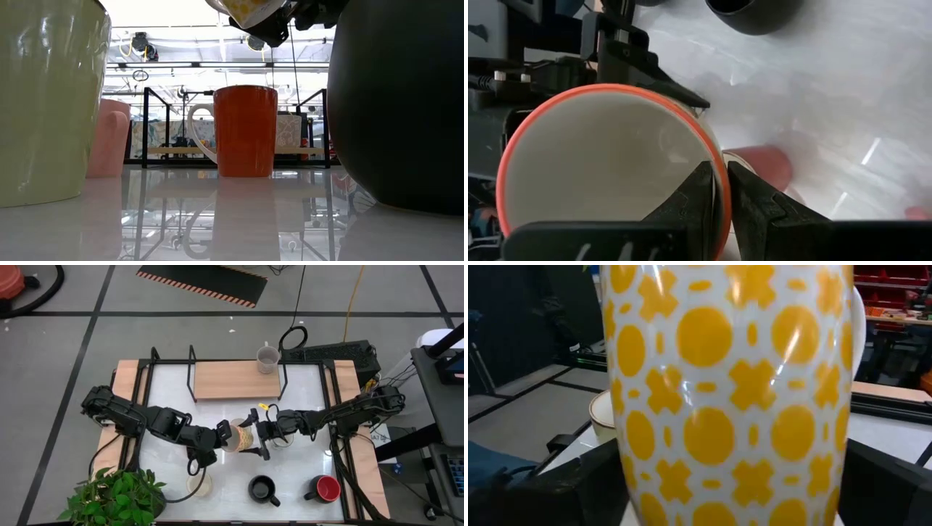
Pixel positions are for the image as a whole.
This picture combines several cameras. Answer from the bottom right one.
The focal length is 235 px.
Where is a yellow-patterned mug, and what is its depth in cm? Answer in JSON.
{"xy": [732, 395], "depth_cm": 5.5}
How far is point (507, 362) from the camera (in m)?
2.122
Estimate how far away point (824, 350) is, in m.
0.057
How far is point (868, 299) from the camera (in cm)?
318.2
